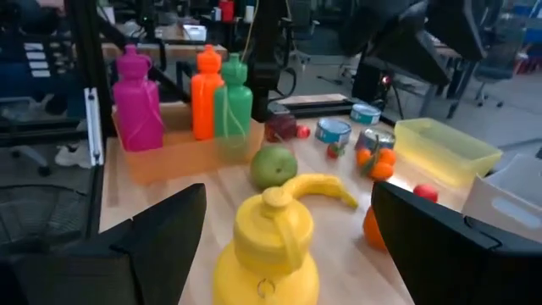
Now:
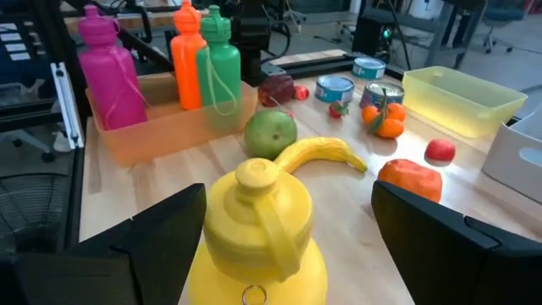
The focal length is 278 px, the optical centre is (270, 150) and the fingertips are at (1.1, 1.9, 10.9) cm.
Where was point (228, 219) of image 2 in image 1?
[253, 228]
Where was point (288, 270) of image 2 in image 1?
[294, 266]
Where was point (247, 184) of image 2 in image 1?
[270, 203]
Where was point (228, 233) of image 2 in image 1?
[254, 240]
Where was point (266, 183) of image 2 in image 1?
[283, 204]
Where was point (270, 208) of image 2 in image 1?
[285, 222]
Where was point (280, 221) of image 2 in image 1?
[291, 231]
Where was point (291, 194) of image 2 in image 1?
[299, 214]
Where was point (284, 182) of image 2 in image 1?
[294, 205]
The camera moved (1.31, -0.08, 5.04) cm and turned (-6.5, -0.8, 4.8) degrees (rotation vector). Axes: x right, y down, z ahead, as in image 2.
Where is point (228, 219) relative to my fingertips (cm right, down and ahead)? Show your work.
Same point in image 1: (253, 228)
Lens distortion: small
With the camera's turn undone = (253, 228) rotated by (6.5, 0.8, -4.8) degrees = (262, 196)
Parallax in x = 262 - 228 = 34 px
Pixels from centre = 262 - 270 = -8 px
Depth = (focal length × move right - pixels from centre × move ahead) / parallax = (278 × 1.31 - (-8) × 5.04) / 34 = (364.18 - (-40.32)) / 34 = 404.5 / 34 = 11.9 cm
Right of the camera = (x - centre x) × depth / focal length = (228 - 270) × 11.9 / 278 = -1.8 cm
Down from the camera = (y - centre y) × depth / focal length = (219 - 150) × 11.9 / 278 = 3.0 cm
From the fingertips = (right, down, depth) - fingertips = (-1.8, 3.0, 11.9) - (1.1, 1.9, 10.9) = (-2.9, 1.1, 1.0) cm
Between the fingers? maybe
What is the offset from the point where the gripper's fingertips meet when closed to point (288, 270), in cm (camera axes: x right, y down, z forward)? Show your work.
Same point in image 1: (294, 266)
Lens distortion: small
With the camera's turn undone = (294, 266) rotated by (6.5, 0.8, -4.8) degrees = (305, 228)
Parallax in y = 228 - 270 = -42 px
Pixels from centre = 228 - 150 = 78 px
Depth = (focal length × move down - pixels from centre × move ahead) / parallax = (278 × (-0.08) - 78 × 5.04) / (-42) = (-22.24 - 393.12) / (-42) = -415.36 / (-42) = 9.9 cm
Right of the camera = (x - centre x) × depth / focal length = (288 - 270) × 9.9 / 278 = 0.6 cm
Down from the camera = (y - centre y) × depth / focal length = (270 - 150) × 9.9 / 278 = 4.3 cm
From the fingertips = (right, down, depth) - fingertips = (0.6, 4.3, 9.9) - (1.1, 1.9, 10.9) = (-0.5, 2.4, -1.0) cm
Between the fingers? no
